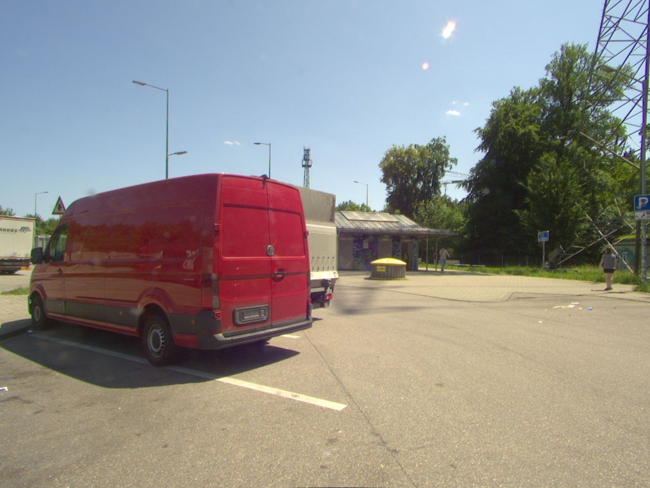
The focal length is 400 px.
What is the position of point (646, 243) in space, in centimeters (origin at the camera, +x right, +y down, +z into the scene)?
(2825, -1, 3419)

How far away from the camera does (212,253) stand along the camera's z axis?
4.92 meters

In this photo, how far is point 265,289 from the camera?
17.8 ft

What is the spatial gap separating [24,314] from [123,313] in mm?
5306

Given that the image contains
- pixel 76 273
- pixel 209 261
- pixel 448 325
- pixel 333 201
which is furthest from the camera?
pixel 333 201

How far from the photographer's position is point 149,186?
19.6 ft

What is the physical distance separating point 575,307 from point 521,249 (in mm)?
40262

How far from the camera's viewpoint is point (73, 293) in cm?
722

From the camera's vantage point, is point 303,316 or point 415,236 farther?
point 415,236

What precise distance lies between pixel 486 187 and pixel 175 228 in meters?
49.4

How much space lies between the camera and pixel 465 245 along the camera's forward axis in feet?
195

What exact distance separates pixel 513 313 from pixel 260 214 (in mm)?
7707

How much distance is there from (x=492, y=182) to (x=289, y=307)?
2042 inches

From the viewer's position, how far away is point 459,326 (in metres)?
8.35

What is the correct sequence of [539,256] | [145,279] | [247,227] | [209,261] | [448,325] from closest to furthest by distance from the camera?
1. [209,261]
2. [247,227]
3. [145,279]
4. [448,325]
5. [539,256]

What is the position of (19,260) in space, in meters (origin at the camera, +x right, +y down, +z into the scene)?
(-21.79, 1.17, 29.12)

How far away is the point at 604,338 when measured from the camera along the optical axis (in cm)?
699

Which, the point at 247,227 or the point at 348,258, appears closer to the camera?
the point at 247,227

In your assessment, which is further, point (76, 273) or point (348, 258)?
point (348, 258)

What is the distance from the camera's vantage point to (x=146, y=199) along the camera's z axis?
5981 mm

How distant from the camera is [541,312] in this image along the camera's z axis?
1021 cm

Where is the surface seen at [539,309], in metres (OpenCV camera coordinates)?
(5.89, 1.74, 10.75)

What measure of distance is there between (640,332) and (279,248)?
719cm
